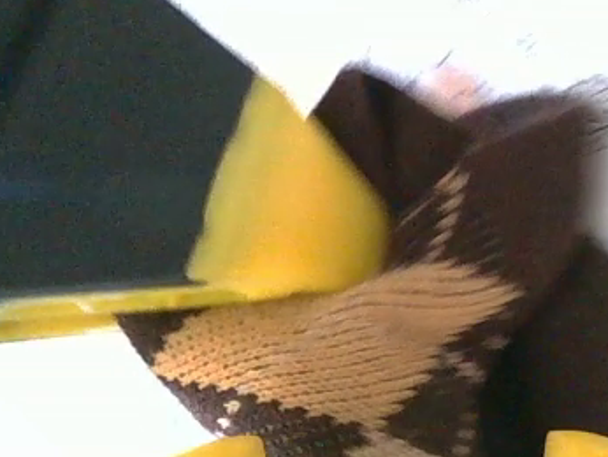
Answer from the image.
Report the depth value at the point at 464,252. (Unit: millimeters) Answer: Depth: 113 millimeters.
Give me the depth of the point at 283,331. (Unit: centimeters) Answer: The depth is 11.0 centimeters.
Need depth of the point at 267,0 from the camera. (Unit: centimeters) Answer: Its depth is about 17.8 centimeters.
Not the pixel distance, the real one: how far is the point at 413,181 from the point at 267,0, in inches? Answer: Approximately 3.0 inches.
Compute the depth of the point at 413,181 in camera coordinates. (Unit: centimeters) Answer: Close to 12.9 centimeters.
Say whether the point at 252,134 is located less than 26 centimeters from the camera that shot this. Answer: Yes.
